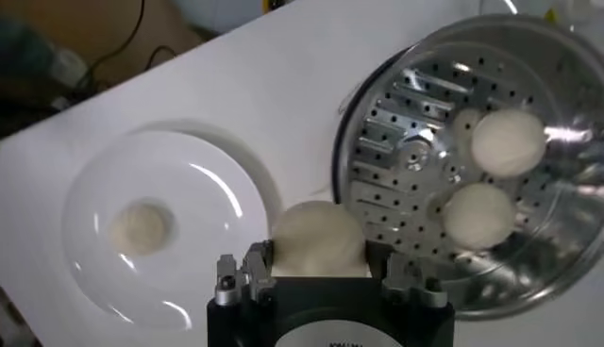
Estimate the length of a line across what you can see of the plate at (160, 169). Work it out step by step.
True span ≈ 31.2 cm
Opposite edges: (101, 307), (213, 146)
Span in the image = √((213 - 101)² + (307 - 146)²) = 196 px
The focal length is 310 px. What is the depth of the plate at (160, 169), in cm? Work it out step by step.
Depth = focal length × true span / span in the image = 310 × 31.2 / 196 = 49.3 cm
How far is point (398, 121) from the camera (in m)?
0.355
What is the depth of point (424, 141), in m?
0.360
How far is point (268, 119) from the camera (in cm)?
49.0
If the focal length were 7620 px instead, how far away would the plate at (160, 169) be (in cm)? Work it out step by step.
Depth = focal length × true span / span in the image = 7620 × 31.2 / 196 = 1213.0 cm
